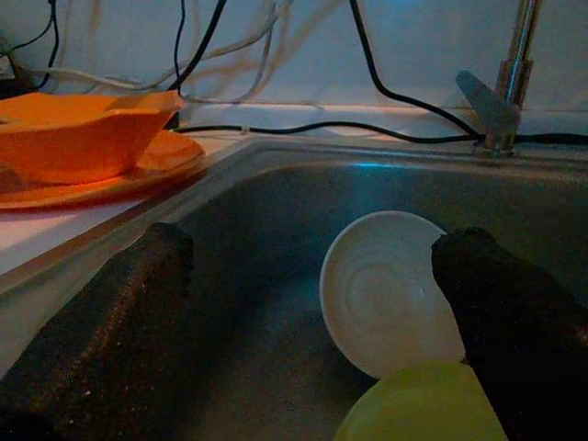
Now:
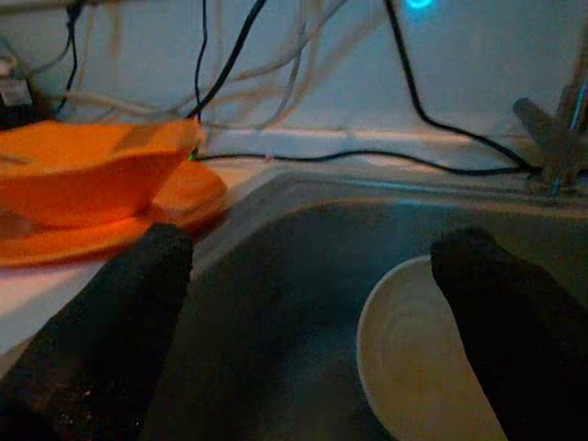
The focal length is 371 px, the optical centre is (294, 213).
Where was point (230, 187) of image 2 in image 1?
[208, 153]
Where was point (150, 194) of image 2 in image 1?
[135, 156]
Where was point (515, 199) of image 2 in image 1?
[460, 161]
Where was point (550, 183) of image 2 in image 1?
[492, 147]
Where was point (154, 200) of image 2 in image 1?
[138, 162]
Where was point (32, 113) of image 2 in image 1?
[15, 88]
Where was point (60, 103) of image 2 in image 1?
[42, 79]
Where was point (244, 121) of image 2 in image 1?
[221, 96]
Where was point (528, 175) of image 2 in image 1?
[474, 141]
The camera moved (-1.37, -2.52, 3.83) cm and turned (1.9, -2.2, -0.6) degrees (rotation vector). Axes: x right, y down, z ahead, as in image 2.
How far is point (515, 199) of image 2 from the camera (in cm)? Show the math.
Same point in image 1: (460, 161)
Lens distortion: small
Without the rotation = (460, 161) rotated by (-1.9, 2.2, 0.6) degrees = (477, 174)
Disparity in x = 477 - 515 = -38 px
Pixels from centre = 477 - 294 = 183 px
Depth = (focal length × move right - pixels from centre × move ahead) / disparity = (371 × (-1.37) - 183 × 3.83) / (-38) = (-508.27 - 700.89) / (-38) = -1209.16 / (-38) = 31.8 cm
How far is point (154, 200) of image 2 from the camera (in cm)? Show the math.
Same point in image 1: (138, 162)
Lens distortion: small
Without the rotation = (138, 162) rotated by (-1.9, 2.2, 0.6) degrees = (156, 174)
Disparity in y = 174 - 200 = -26 px
Pixels from centre = 174 - 213 = -39 px
Depth = (focal length × move down - pixels from centre × move ahead) / disparity = (371 × (-2.52) - (-39) × 3.83) / (-26) = (-934.92 - (-149.37)) / (-26) = -785.55 / (-26) = 30.2 cm
